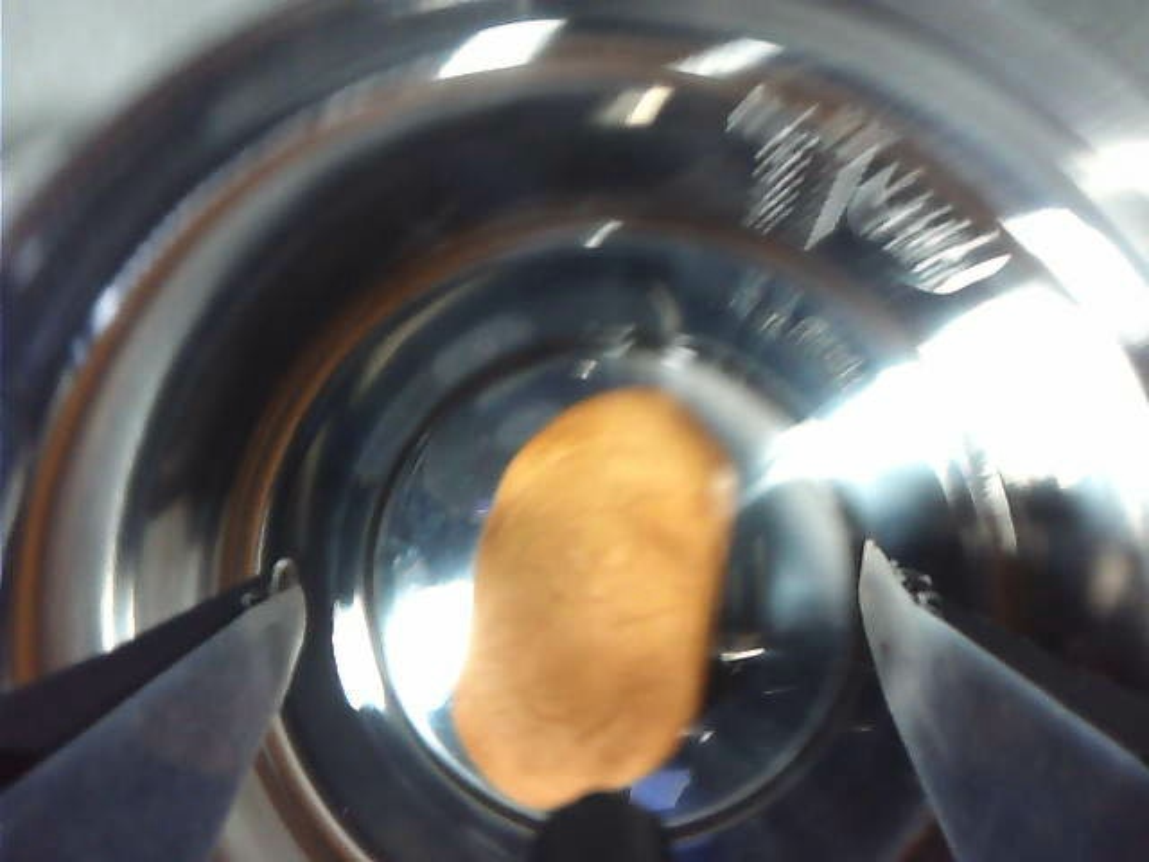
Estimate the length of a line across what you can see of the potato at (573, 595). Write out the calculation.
True size ≈ 5.0 cm
Edge pixels: (475, 577), (715, 621)
Size in pixels = √((715 − 475)² + (621 − 577)²) = 244 px
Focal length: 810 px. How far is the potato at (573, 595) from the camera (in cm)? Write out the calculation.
Distance from the camera = focal length × true size / size in pixels = 810 × 5.0 / 244 = 16.6 cm
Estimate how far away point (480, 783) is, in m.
0.21
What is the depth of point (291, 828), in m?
0.18
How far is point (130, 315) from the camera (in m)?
0.16
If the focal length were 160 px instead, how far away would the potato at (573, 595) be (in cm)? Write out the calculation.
Distance from the camera = focal length × true size / size in pixels = 160 × 5.0 / 244 = 3.3 cm
